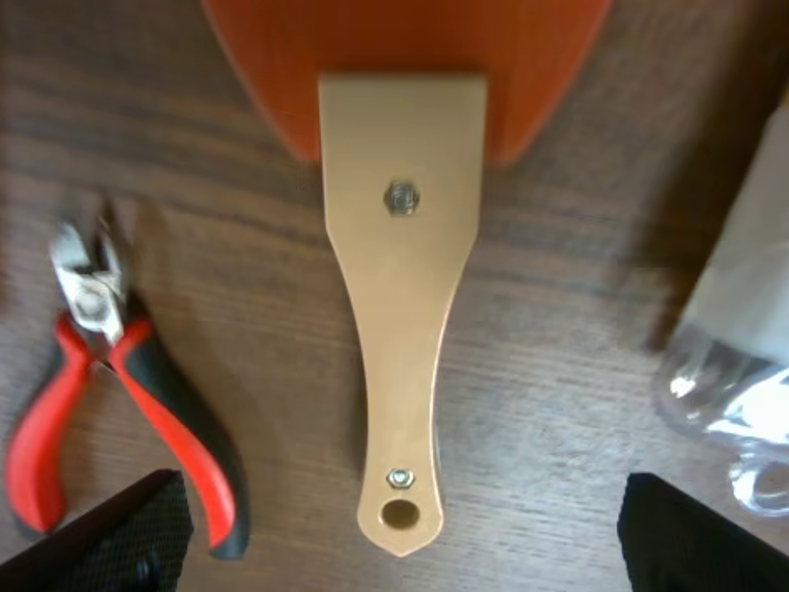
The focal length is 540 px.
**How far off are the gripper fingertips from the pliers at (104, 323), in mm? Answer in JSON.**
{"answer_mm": 92}

